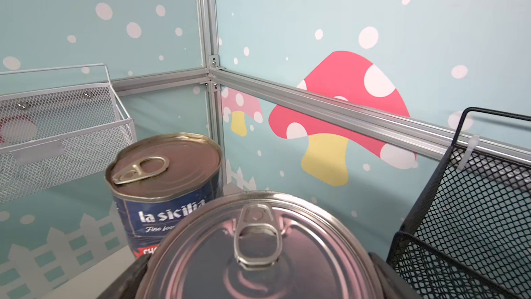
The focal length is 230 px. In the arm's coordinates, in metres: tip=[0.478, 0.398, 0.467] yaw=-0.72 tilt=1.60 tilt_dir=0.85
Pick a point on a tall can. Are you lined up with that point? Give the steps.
Tall can: at (162, 176)
Going straight down, the gripper lands at: (257, 270)
Offset right in the image ≈ -0.059 m
Offset up in the image ≈ 0.056 m
Image right, in the arm's axes = (cos(yaw), sin(yaw)) = (cos(-0.72), sin(-0.72)) = (0.752, -0.659)
Image up, in the arm's axes = (-sin(yaw), cos(yaw)) = (0.659, 0.752)
Move = offset right · image right + offset up · image up = -0.059 · (0.752, -0.659) + 0.056 · (0.659, 0.752) = (-0.007, 0.081) m
Goal = tip + move = (0.478, 0.398) + (-0.007, 0.081) = (0.471, 0.479) m
Distance to move = √((-0.007)² + 0.081²) = 0.081 m
Lined up (within 0.02 m)? 0.081 ≥ 0.02, so no
